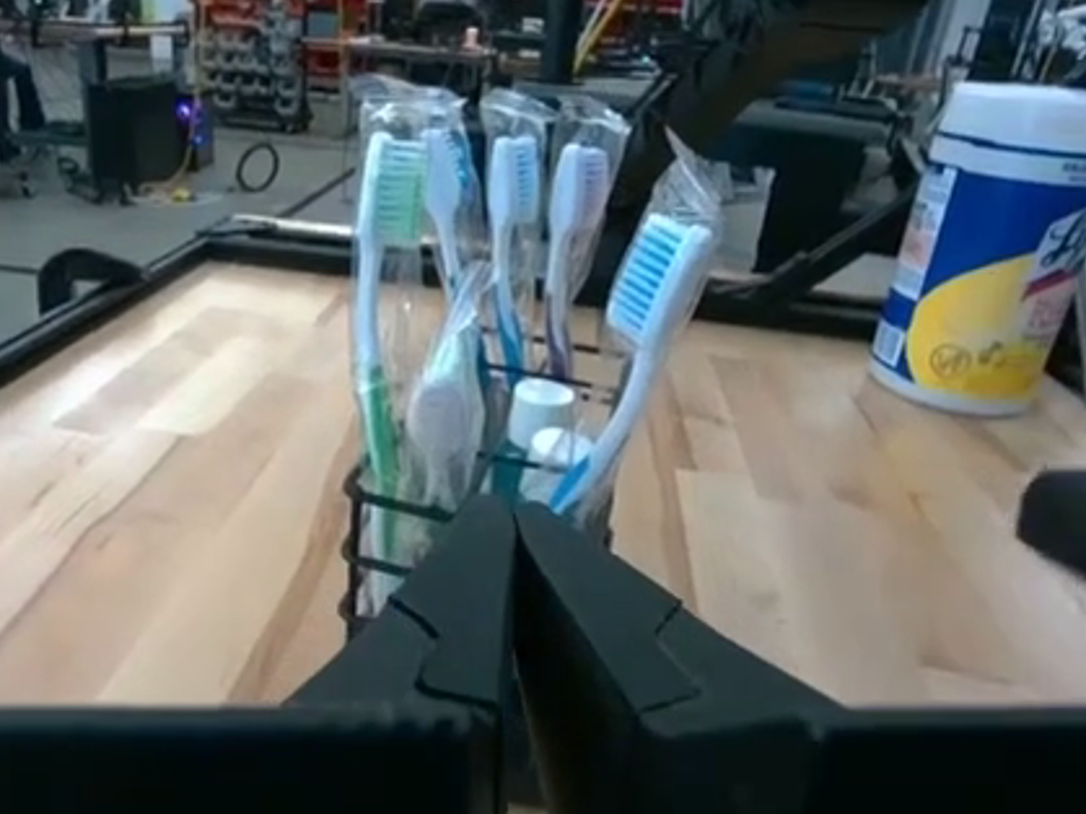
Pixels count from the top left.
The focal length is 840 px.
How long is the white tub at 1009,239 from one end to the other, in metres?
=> 0.214
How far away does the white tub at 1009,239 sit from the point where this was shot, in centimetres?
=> 52.8
